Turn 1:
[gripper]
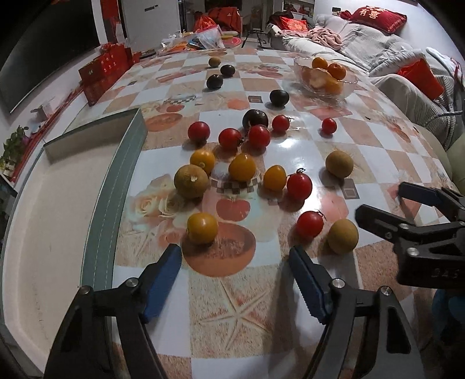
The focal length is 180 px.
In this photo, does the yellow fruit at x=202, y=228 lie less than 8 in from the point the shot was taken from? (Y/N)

Y.

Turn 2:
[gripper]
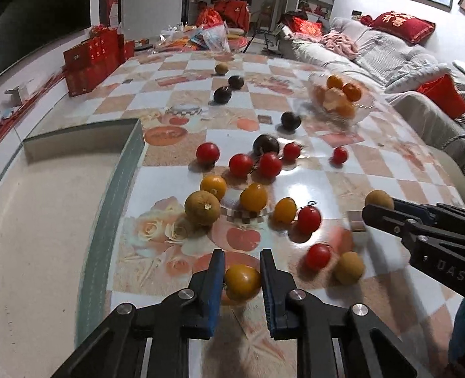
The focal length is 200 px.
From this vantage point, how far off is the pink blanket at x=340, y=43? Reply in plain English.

The camera is separated from the pink blanket at x=340, y=43 by 55.6 in.

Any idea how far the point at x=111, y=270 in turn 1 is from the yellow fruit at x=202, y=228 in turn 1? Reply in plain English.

Measured point to point, the point at x=111, y=270 in turn 1 and the yellow fruit at x=202, y=228 in turn 1 are 3.2 in apart.

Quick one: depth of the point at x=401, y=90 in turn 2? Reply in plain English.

The estimated depth of the point at x=401, y=90 in turn 2 from the camera is 27.2 in.

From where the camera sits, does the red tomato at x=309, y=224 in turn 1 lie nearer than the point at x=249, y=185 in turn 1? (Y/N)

Y.

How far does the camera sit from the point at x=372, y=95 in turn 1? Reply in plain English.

From the lens, the point at x=372, y=95 in turn 1 is about 11.8 in away.

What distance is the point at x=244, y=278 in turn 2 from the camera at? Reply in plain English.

The camera is separated from the point at x=244, y=278 in turn 2 by 3.9 in.

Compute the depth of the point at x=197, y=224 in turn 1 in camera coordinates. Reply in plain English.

The distance between the lens and the point at x=197, y=224 in turn 1 is 4.4 in.

